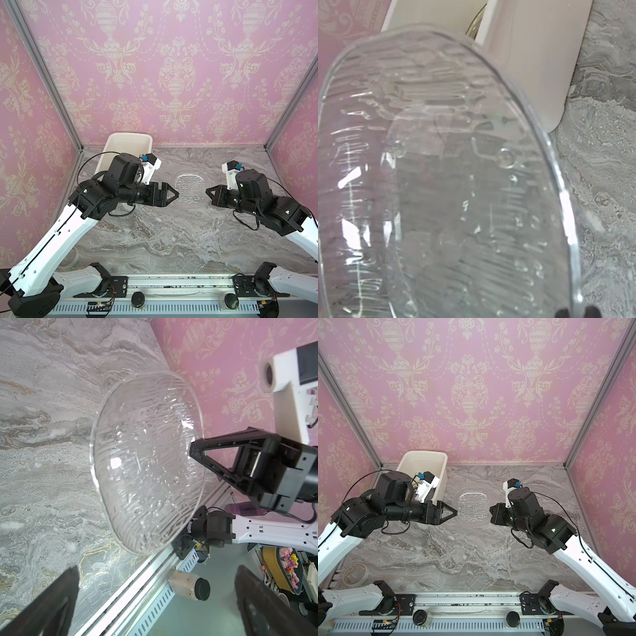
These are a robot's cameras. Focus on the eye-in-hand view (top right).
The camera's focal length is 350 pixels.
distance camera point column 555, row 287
10.5 centimetres or so.
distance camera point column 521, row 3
38.9 centimetres or so.
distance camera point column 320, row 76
74.0 centimetres or so.
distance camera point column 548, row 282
10.7 centimetres or so.
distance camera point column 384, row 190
15.7 centimetres or so.
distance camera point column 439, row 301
14.0 centimetres or so.
